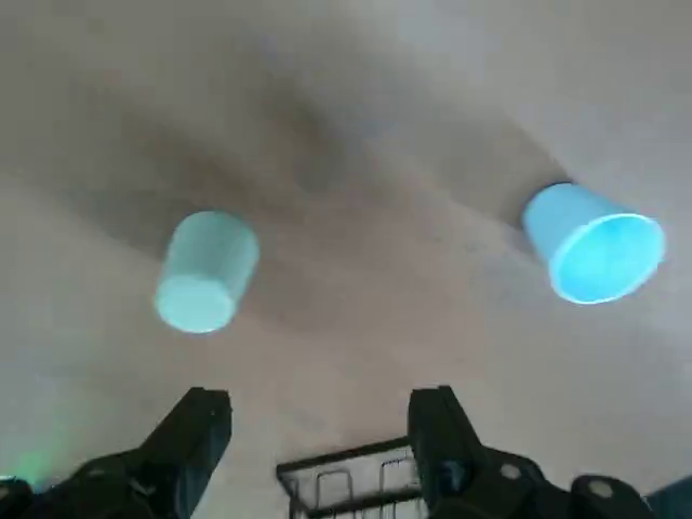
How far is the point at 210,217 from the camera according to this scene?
0.351m

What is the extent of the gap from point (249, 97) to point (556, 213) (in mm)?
247

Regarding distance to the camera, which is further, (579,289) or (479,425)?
(479,425)

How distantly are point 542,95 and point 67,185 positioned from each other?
38.3 centimetres

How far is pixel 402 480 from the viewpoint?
1.873 feet

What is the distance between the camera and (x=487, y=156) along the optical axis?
33.9cm

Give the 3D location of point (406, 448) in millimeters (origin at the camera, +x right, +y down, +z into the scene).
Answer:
(71, 232, 524)

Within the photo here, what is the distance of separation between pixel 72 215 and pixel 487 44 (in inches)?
14.07

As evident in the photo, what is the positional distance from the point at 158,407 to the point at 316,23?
0.431 metres

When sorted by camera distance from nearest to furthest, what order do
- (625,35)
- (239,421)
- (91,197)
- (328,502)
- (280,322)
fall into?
(625,35)
(91,197)
(280,322)
(239,421)
(328,502)

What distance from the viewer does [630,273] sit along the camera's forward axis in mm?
311

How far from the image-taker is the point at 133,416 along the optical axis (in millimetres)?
486

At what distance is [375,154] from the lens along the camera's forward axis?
0.335 meters

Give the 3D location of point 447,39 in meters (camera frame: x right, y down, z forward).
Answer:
(0.069, -0.159, 0.294)

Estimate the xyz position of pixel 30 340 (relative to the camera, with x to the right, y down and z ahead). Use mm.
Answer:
(-323, 77, 421)

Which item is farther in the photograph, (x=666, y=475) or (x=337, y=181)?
(x=666, y=475)

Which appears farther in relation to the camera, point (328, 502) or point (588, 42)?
point (328, 502)

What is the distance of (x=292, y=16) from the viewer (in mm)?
283

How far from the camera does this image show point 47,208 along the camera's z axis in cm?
34.8

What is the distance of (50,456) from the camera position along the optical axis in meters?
0.519

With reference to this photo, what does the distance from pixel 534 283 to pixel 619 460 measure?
35.3 centimetres

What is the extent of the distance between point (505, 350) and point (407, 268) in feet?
0.521

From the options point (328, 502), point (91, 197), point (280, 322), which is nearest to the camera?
point (91, 197)
